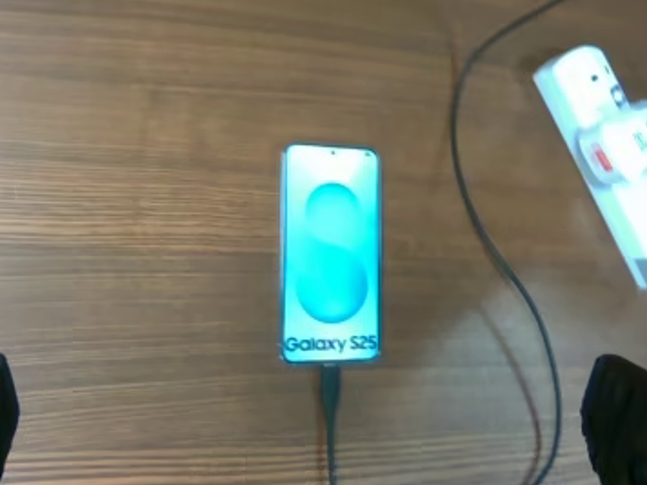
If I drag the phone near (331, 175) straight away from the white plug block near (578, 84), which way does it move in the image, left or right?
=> Left.
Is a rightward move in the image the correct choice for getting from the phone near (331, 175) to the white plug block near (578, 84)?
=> Yes.
